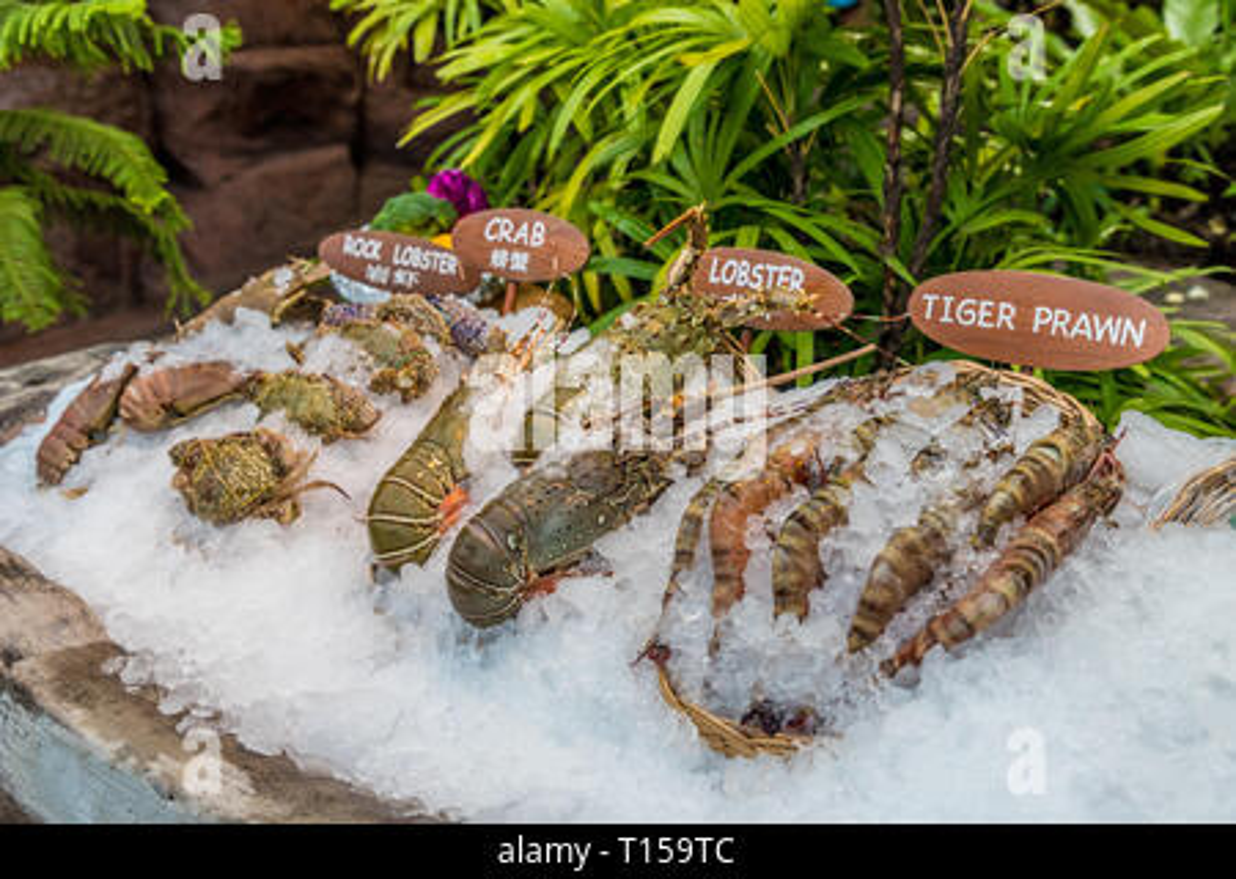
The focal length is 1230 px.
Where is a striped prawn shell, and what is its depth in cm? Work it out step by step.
Pixel: (1020, 564)
Edges: (891, 674), (1122, 471)
Span in pixels = √((1122 - 891)² + (674 - 471)²) = 308 px
Physical span ≈ 18.7 cm
Distance = focal length × physical span / span in pixels = 1230 × 18.7 / 308 = 74.7 cm
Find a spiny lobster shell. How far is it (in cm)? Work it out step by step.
Pixel: (179, 394)
Edges: (122, 413), (245, 374)
Span in pixels = √((245 - 122)² + (413 - 374)²) = 129 px
Physical span ≈ 11.1 cm
Distance = focal length × physical span / span in pixels = 1230 × 11.1 / 129 = 105.8 cm
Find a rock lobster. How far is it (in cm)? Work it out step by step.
Pixel: (608, 473)
Edges: (465, 616), (707, 237)
Span in pixels = √((707 - 465)² + (616 - 237)²) = 450 px
Physical span ≈ 31.8 cm
Distance = focal length × physical span / span in pixels = 1230 × 31.8 / 450 = 86.9 cm
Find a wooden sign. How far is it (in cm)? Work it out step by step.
Pixel: (1039, 320)
Edges: (910, 306), (1168, 336)
Span in pixels = √((1168 - 910)² + (336 - 306)²) = 260 px
Physical span ≈ 18.3 cm
Distance = focal length × physical span / span in pixels = 1230 × 18.3 / 260 = 86.6 cm
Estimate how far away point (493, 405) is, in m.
0.947
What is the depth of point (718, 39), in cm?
119.8
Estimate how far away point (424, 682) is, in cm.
83.4
